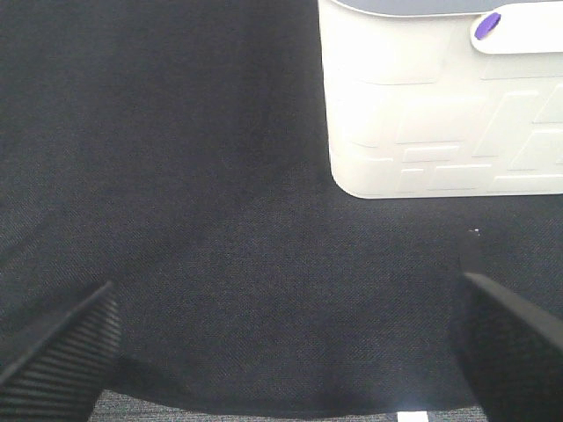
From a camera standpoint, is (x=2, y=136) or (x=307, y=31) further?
(x=307, y=31)

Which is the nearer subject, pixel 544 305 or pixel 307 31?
pixel 544 305

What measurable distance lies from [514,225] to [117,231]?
32.4 cm

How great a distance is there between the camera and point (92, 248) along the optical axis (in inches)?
14.36

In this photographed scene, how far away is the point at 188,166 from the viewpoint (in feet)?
1.345

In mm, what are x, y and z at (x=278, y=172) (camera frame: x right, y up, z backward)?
(-3, 21, -401)

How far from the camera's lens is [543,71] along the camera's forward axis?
243mm

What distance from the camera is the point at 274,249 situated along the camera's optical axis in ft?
1.173

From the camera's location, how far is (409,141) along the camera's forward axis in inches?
11.68

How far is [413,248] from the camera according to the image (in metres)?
0.351

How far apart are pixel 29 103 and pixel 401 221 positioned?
1.299ft

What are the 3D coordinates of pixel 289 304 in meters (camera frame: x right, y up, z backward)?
(0.006, -0.082, -0.330)

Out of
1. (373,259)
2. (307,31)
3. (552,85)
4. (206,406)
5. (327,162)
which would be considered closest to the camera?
(552,85)

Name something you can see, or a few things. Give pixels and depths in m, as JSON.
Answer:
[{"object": "white basket", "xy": [441, 114], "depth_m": 0.274}]

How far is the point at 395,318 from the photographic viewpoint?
1.050 feet

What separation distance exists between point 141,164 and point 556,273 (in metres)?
0.356

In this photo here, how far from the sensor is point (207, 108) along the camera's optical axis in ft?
1.483

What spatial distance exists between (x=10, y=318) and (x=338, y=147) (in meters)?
0.277
